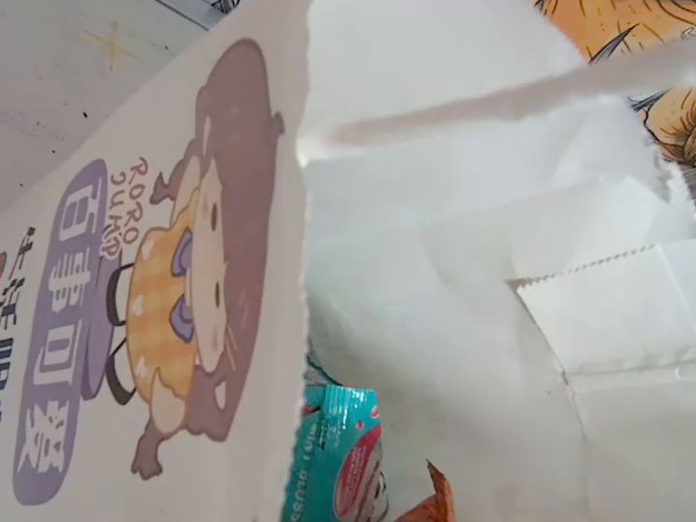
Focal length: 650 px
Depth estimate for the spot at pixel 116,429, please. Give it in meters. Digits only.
0.135
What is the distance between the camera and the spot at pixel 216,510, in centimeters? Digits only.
10.3
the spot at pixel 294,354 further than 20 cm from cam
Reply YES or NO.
NO
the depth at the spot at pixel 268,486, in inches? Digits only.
3.7
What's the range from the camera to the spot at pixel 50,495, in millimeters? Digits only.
151
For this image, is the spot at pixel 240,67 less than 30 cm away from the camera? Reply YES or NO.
YES
